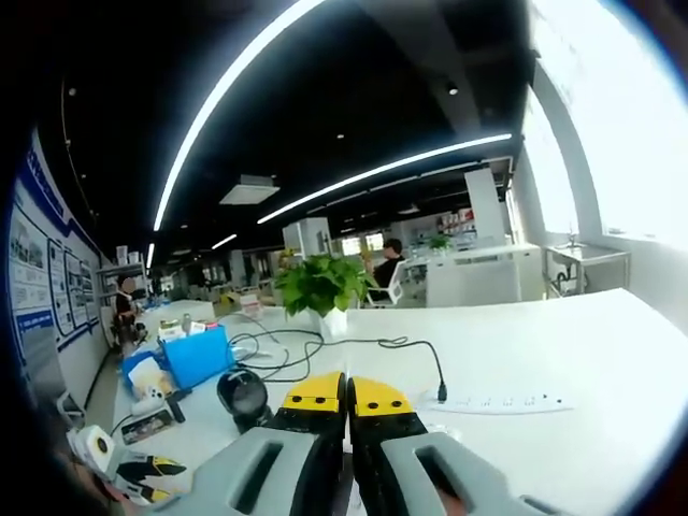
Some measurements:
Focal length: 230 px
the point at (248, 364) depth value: 63 cm
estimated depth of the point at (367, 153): 344 cm
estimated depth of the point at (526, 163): 309 cm
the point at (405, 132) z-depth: 291 cm
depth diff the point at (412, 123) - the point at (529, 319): 210 cm
